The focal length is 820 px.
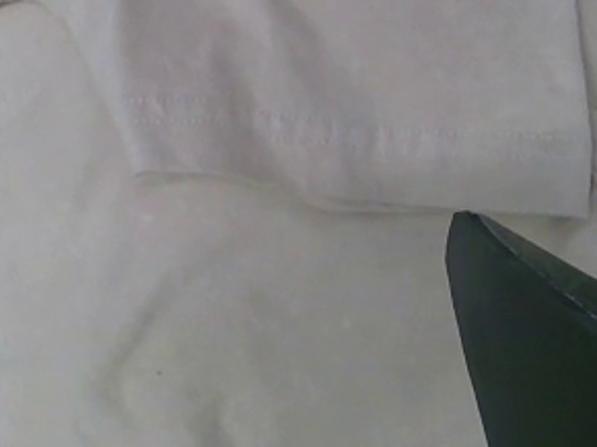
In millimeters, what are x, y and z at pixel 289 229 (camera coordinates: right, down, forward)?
(-3, 2, 272)

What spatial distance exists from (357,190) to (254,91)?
4.7cm

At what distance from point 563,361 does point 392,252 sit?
0.161 m

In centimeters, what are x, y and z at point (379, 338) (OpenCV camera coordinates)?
(2.5, 3.6, 26.7)

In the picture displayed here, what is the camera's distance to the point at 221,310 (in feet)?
0.928

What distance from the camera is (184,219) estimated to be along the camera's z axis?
283 millimetres

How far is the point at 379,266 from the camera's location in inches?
10.42

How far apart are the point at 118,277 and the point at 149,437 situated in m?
0.058

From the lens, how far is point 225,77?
0.272 metres

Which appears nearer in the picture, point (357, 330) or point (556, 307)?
point (556, 307)

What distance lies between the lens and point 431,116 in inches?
9.99

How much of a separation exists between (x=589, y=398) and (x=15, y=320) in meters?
0.256

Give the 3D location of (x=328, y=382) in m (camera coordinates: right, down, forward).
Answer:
(0.009, 0.051, 0.275)

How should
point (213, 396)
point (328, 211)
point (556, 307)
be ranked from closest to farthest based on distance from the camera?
point (556, 307)
point (328, 211)
point (213, 396)

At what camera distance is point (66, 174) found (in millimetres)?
294

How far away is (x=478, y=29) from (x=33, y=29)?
0.525 ft

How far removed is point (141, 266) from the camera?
29.0 centimetres

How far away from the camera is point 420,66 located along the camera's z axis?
0.252 meters

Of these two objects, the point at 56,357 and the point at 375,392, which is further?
the point at 56,357

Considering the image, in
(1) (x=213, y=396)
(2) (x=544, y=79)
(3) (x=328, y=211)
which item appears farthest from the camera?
(1) (x=213, y=396)

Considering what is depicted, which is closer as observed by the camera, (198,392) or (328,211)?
(328,211)

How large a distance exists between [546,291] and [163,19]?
20.2cm

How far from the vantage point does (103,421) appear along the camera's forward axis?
0.991ft
